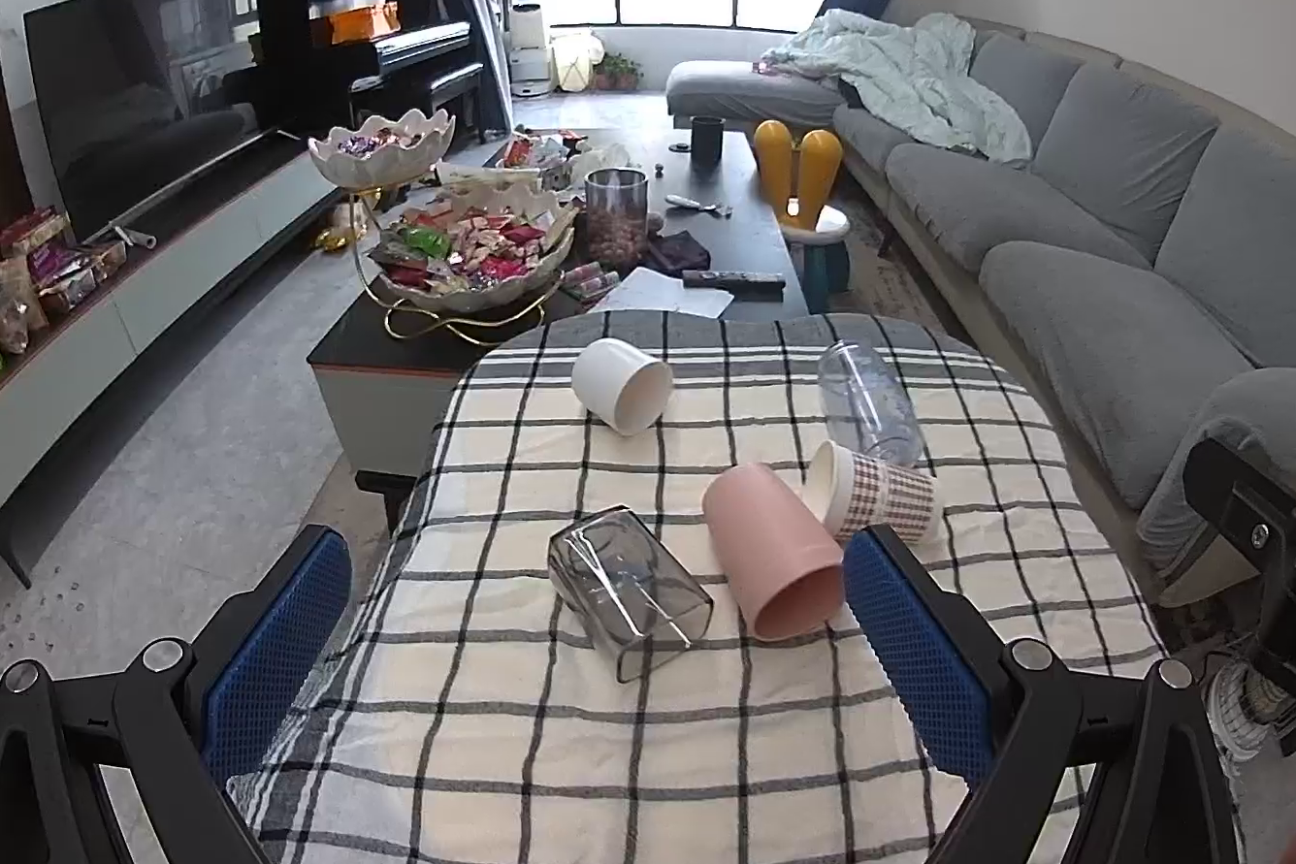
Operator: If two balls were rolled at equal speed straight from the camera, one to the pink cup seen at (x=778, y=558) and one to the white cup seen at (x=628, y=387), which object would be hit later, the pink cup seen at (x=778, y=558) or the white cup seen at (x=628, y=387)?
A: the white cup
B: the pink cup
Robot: A
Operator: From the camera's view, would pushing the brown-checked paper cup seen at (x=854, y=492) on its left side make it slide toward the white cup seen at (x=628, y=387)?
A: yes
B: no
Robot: B
